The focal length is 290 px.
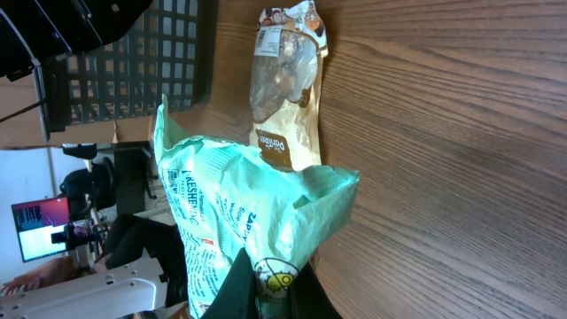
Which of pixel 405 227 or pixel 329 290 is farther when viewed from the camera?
pixel 329 290

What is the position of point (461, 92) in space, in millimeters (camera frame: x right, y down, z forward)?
(154, -56, 243)

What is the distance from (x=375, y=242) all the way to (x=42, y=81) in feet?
1.57

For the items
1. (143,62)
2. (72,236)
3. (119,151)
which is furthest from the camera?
(119,151)

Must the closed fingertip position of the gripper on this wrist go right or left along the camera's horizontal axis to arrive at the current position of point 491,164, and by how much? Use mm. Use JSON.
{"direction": "right", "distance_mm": 171}

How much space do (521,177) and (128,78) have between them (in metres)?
0.52

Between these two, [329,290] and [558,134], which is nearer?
[558,134]

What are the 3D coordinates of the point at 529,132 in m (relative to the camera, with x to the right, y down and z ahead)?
(0.185, -0.019, 0.212)

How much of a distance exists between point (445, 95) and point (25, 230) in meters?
3.60

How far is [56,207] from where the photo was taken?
2817 millimetres

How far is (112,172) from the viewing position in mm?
3615

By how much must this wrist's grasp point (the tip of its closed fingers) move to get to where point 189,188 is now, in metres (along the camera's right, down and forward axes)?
(-0.036, -0.023, 0.017)

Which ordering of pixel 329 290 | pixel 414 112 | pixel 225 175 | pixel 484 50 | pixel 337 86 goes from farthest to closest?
1. pixel 329 290
2. pixel 337 86
3. pixel 414 112
4. pixel 484 50
5. pixel 225 175

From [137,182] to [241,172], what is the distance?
4.14m

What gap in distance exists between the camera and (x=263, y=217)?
81 millimetres

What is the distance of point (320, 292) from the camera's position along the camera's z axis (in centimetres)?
6.5

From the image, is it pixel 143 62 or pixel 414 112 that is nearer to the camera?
pixel 414 112

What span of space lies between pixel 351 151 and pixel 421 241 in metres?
0.12

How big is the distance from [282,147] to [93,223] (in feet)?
9.89

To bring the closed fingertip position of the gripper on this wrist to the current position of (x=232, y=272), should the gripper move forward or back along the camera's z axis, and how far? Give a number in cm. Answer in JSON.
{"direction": "back", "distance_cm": 2.0}

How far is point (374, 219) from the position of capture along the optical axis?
32.4cm

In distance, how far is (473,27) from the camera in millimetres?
232

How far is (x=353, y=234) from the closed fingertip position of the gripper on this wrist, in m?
0.28

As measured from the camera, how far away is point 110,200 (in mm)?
3534

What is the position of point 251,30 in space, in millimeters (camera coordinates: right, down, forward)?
(-49, -207, 465)

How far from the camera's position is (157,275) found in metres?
0.40

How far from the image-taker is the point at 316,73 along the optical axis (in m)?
0.34
